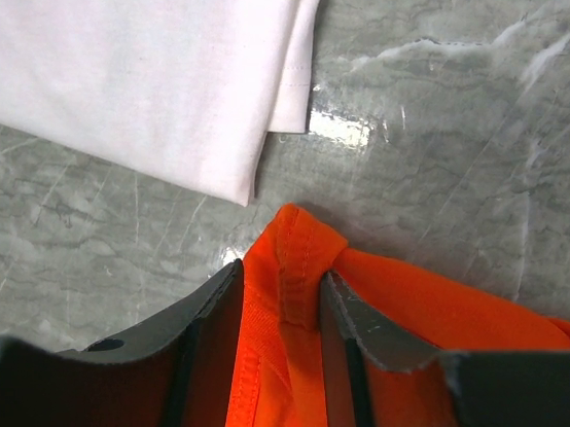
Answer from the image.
Tell me by how much the spot at (125,201) is farther from the camera than the spot at (566,81).
A. 137 mm
B. 88 mm
C. 57 mm
-> C. 57 mm
How far is the spot at (130,340) from where the picture was taken?
A. 78 mm
B. 150 mm
-> A. 78 mm
Distance, the spot at (428,42) to the spot at (130,340)?
A. 145 mm
B. 513 mm
C. 968 mm
D. 272 mm
-> A. 145 mm
